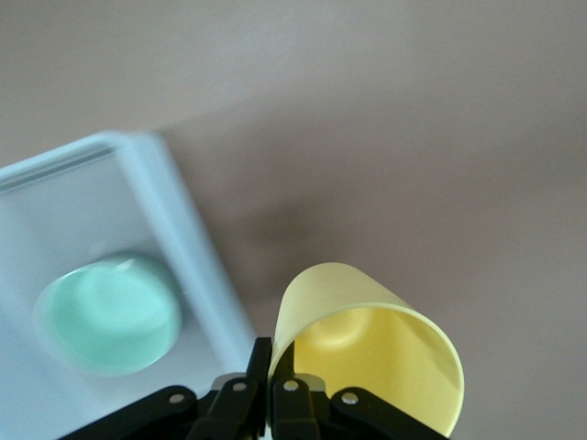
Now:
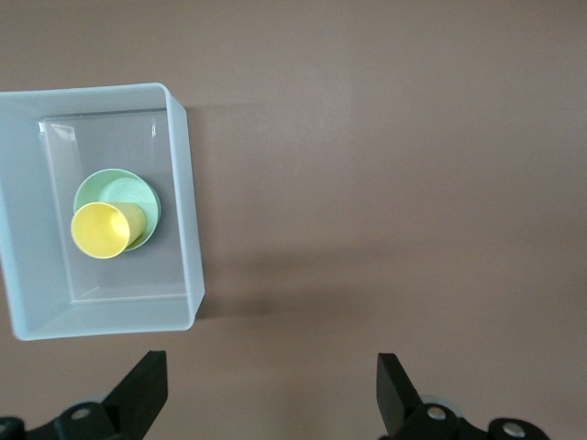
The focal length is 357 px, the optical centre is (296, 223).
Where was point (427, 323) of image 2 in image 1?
[559, 323]
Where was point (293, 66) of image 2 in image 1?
[315, 20]
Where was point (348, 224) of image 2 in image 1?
[443, 235]
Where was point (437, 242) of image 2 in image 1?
[568, 224]
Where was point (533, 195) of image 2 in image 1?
out of view
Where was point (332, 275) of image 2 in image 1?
[430, 303]
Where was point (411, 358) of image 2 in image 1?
[541, 366]
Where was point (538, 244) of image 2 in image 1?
out of view
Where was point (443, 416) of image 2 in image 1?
on the gripper
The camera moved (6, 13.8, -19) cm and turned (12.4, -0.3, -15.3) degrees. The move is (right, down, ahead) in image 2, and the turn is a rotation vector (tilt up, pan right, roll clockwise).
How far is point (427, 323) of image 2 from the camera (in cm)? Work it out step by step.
In image 1: (559, 323)
Lens distortion: small
Without the rotation = (559, 323) rotated by (-12.4, 0.3, 15.3) degrees = (541, 491)
Disparity in y = 491 - 323 = 168 px
Pixels from centre = 491 - 223 = 268 px
Depth = (focal length × move down - pixels from centre × move ahead) / disparity = (357 × 13.8 - 268 × (-19)) / 168 = (4926.6 - (-5092)) / 168 = 10018.6 / 168 = 59.6 cm
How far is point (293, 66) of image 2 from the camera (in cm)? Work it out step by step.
In image 1: (315, 20)
Lens distortion: small
Without the rotation = (315, 20) rotated by (-12.4, 0.3, 15.3) degrees = (354, 122)
Disparity in x = 354 - 293 = 61 px
Pixels from centre = 354 - 296 = 58 px
Depth = (focal length × move right - pixels from centre × move ahead) / disparity = (357 × 6 - 58 × (-19)) / 61 = (2142 - (-1102)) / 61 = 3244 / 61 = 53.2 cm
